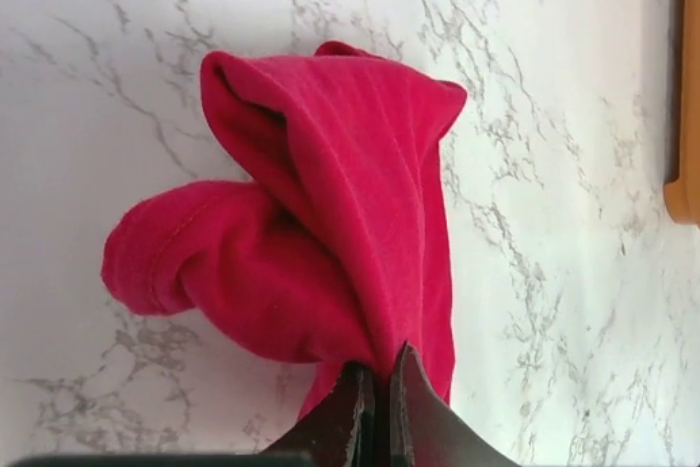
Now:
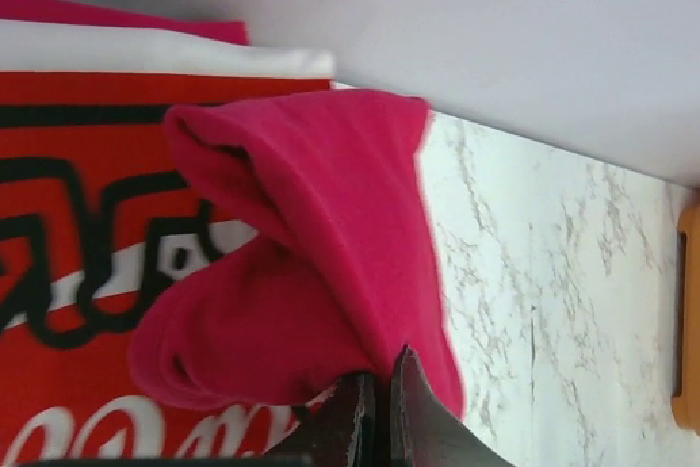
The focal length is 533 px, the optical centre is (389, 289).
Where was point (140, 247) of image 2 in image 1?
out of view
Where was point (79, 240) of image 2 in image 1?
out of view
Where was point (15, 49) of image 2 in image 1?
out of view
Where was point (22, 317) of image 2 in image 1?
out of view
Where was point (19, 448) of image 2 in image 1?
out of view
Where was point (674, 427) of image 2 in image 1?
[669, 223]
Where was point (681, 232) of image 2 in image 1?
out of view
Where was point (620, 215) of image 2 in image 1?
out of view
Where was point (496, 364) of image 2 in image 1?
hidden
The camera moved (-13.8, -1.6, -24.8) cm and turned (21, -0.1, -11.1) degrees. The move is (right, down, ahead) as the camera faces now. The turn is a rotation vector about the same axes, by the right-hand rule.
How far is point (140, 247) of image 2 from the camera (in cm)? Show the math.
Same point in image 1: out of view, so can't triangulate
Estimated depth ≈ 21.0 cm
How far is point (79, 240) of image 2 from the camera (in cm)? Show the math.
Same point in image 1: out of view, so can't triangulate
Estimated depth ≈ 19.8 cm
